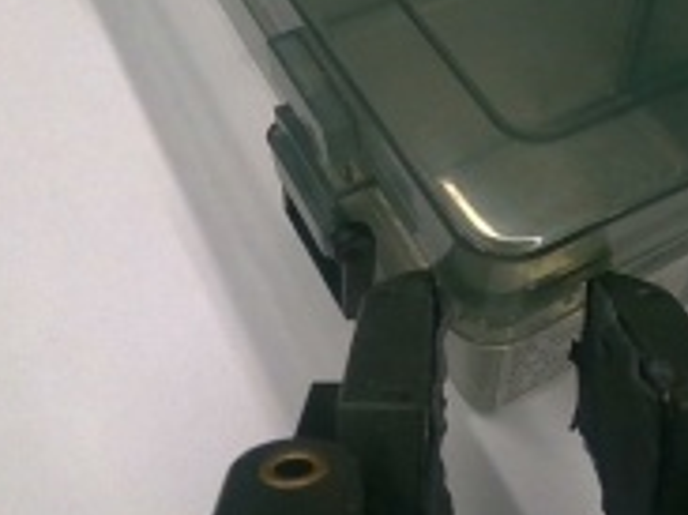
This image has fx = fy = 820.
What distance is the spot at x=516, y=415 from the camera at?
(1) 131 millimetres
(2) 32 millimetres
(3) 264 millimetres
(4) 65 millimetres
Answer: (1)
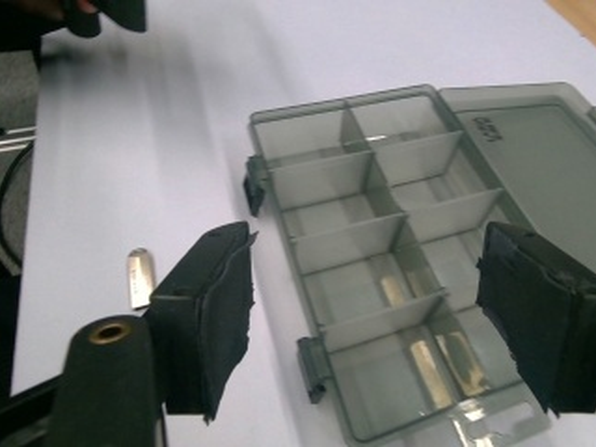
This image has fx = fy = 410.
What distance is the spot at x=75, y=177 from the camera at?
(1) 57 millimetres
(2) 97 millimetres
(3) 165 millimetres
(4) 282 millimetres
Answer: (4)
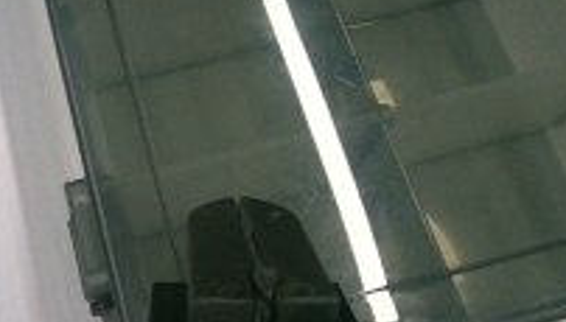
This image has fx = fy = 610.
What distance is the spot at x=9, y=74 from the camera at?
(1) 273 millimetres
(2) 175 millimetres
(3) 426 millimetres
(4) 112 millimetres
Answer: (2)
